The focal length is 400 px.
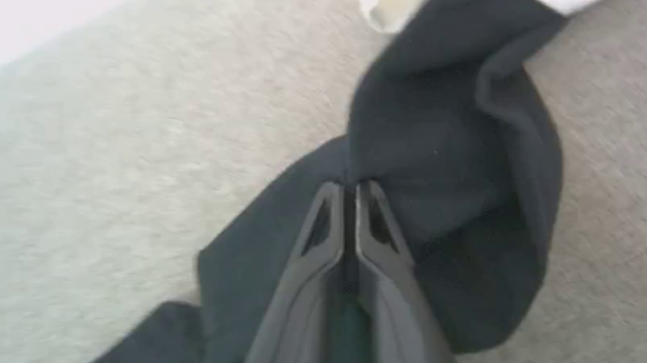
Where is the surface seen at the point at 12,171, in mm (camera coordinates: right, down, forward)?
(-167, -6, 226)

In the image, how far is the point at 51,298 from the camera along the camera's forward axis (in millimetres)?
180

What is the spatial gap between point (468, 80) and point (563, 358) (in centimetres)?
9.6

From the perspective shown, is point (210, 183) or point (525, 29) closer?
point (525, 29)

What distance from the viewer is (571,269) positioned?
129 mm

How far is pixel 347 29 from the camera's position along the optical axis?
20.0 centimetres

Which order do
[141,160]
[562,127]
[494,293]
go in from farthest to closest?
1. [141,160]
2. [562,127]
3. [494,293]

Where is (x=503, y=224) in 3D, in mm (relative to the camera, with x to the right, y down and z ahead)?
(60, 15, 131)

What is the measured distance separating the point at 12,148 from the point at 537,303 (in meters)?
0.275

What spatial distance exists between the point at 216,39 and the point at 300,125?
0.091m

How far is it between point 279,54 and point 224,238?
101mm

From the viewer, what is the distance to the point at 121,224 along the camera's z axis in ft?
0.611

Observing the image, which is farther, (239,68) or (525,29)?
(239,68)

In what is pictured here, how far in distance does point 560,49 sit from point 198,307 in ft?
0.600

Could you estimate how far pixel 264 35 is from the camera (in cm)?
21.7

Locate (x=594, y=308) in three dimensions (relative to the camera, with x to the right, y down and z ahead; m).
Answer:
(0.087, 0.042, 0.123)

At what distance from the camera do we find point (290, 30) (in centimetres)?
21.3

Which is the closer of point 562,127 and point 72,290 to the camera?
point 562,127

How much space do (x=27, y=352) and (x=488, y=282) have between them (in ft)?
0.589

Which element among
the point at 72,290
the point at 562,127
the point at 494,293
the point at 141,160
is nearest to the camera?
the point at 494,293

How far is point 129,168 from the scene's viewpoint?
0.200 metres

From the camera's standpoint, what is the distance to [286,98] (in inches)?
7.52

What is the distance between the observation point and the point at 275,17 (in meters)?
0.222
